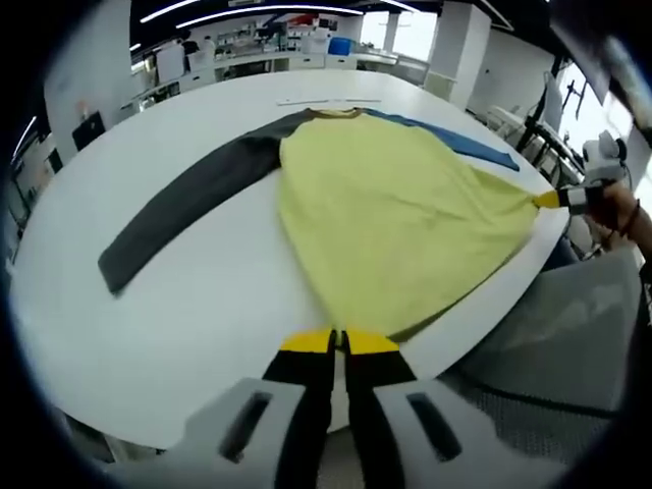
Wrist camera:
Please give distance of point column 209, row 370 from point column 379, row 307. Use inches. A rough figure will do. Return JSON. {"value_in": 6}
What is the Euclidean distance between point column 378, row 226 and point column 227, row 341? Use inches. A rough figure will do. Return JSON. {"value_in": 7}
So how far away from us is point column 379, row 307 in this picture? Use inches. A rough figure will do. Return JSON. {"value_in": 7}
Estimate how far from the lens point column 227, row 341 is. Use inches. A rough figure will do. Return JSON. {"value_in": 6}
What is the distance between the camera and point column 168, row 265? Use inches. A rough figure will do. Return JSON. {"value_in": 7}
Camera-to-point column 378, row 226 range? Use inches. A rough figure will do. Return JSON. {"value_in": 8}
In this photo, does point column 245, row 355 lie less than 4 inches from the point the shot was taken from? Return JSON. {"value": false}
